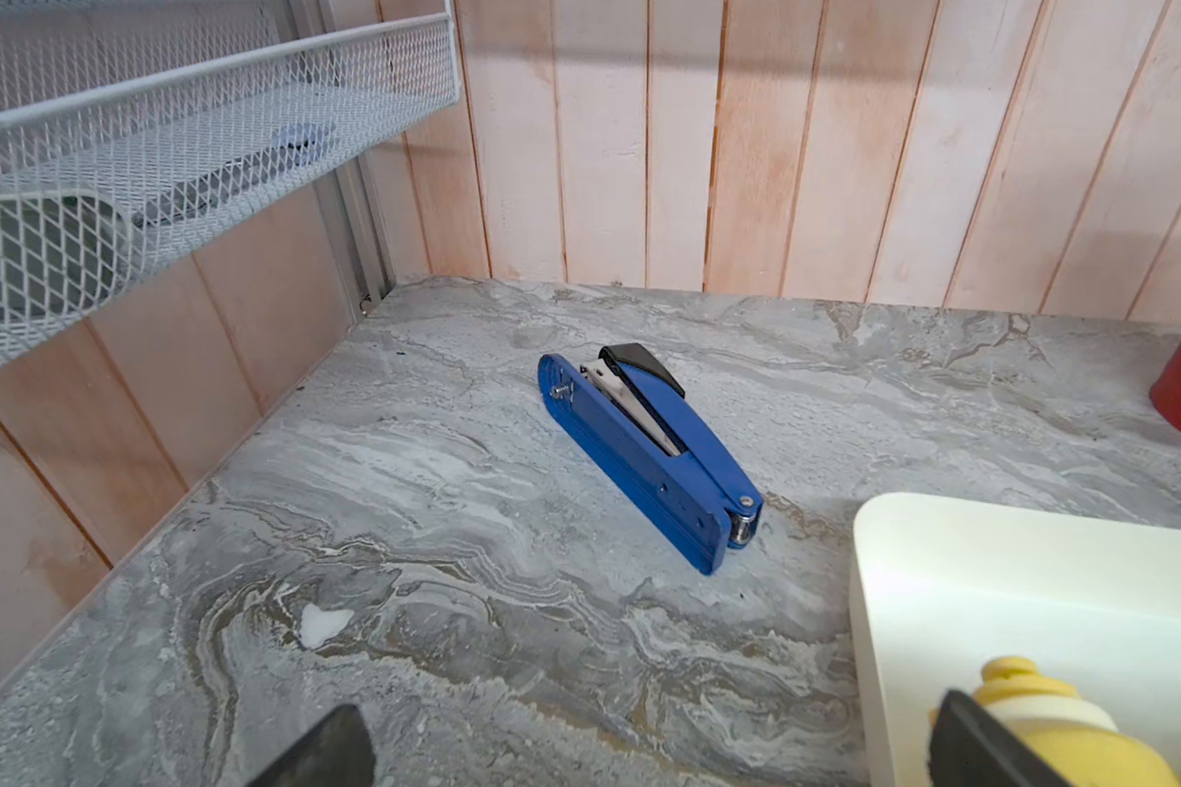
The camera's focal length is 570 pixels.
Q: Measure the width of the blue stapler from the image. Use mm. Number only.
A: 53
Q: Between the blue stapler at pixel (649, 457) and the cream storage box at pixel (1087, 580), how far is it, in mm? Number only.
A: 187
